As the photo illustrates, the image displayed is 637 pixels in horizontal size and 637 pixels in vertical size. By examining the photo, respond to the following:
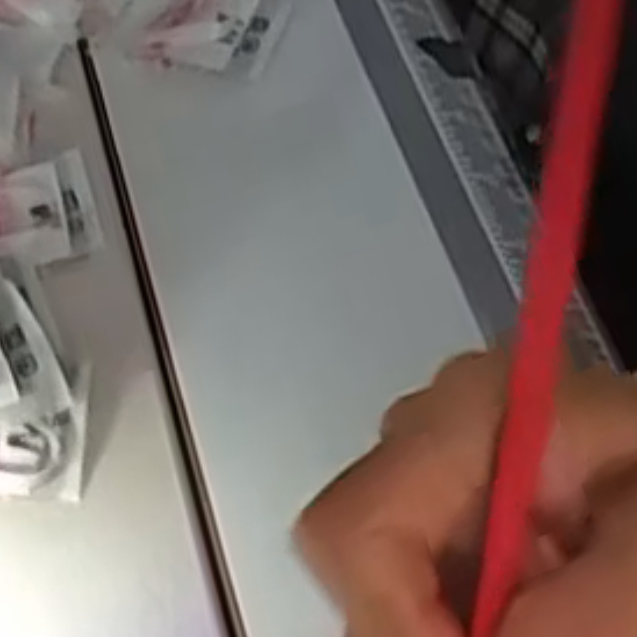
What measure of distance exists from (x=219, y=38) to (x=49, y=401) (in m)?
0.133

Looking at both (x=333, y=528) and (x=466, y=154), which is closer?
(x=333, y=528)

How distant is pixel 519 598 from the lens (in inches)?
8.38

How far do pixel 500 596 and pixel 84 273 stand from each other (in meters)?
0.173

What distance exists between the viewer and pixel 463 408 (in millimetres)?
224

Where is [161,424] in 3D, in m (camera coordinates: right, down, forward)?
(-0.038, 0.026, 0.319)

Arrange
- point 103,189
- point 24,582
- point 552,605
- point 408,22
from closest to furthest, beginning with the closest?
point 552,605, point 24,582, point 103,189, point 408,22

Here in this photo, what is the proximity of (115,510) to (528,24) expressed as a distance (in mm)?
324

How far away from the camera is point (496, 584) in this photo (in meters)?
0.215

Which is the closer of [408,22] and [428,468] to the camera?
[428,468]

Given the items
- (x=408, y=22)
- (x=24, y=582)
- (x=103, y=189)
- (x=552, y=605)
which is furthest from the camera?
(x=408, y=22)

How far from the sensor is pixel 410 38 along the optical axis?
400mm

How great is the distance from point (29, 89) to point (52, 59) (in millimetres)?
13

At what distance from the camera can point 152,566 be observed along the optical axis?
0.976ft

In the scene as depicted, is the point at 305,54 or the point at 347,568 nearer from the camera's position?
the point at 347,568

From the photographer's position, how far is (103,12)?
0.408 meters

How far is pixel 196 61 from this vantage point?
0.387 m

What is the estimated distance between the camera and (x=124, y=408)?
0.322 metres

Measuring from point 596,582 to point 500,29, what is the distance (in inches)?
15.52

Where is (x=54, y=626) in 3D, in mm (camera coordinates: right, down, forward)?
(-58, 68, 290)

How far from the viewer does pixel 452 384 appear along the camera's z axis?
0.231 meters

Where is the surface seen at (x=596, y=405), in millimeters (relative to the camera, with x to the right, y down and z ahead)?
(49, 15, 229)
